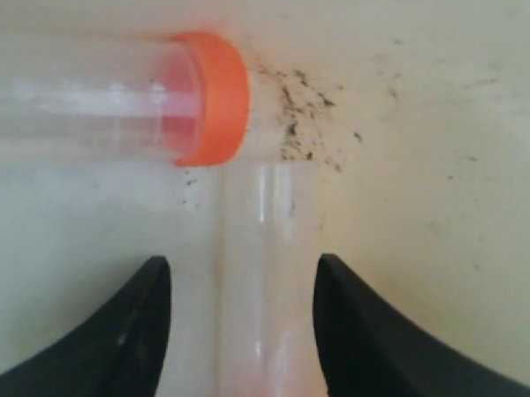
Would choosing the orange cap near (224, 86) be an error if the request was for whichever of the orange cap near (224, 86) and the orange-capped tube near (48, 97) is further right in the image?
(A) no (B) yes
A
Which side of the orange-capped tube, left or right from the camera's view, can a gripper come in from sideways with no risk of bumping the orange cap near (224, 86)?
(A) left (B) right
A
